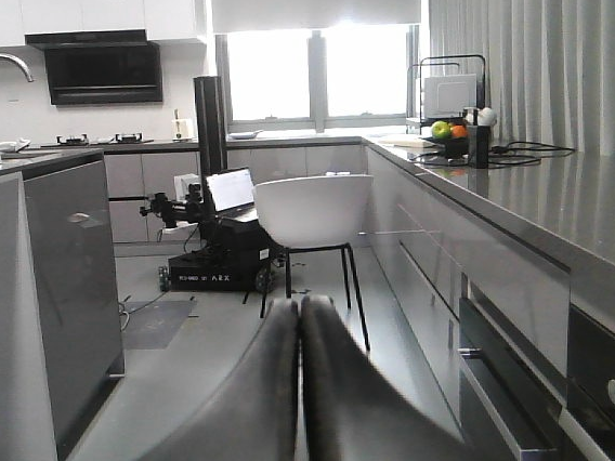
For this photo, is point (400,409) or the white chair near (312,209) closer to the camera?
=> Point (400,409).
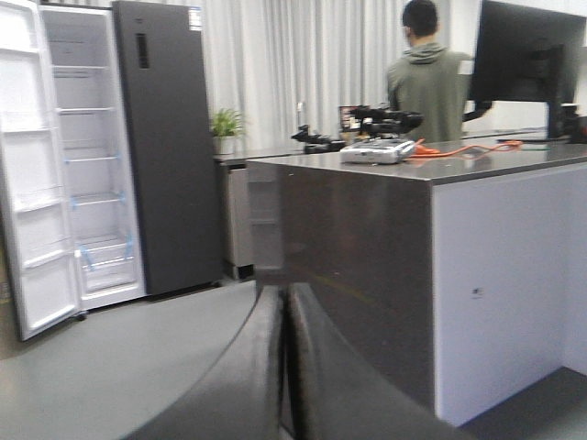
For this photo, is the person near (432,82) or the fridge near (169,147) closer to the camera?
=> The person.
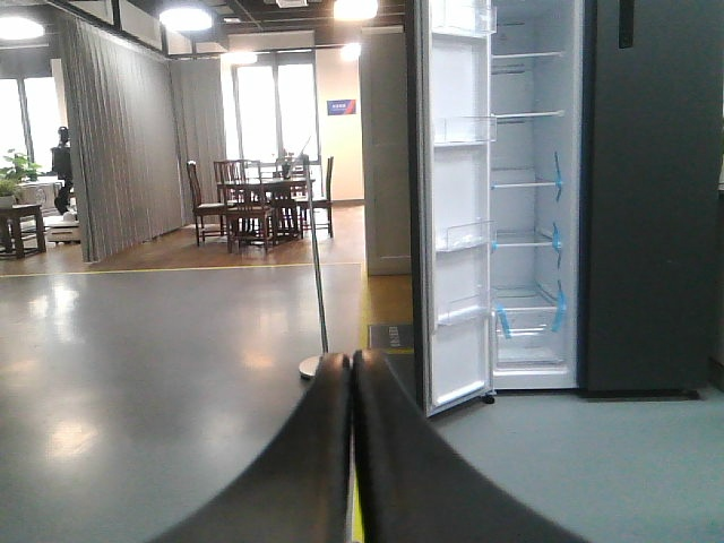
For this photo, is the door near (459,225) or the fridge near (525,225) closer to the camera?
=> The door.
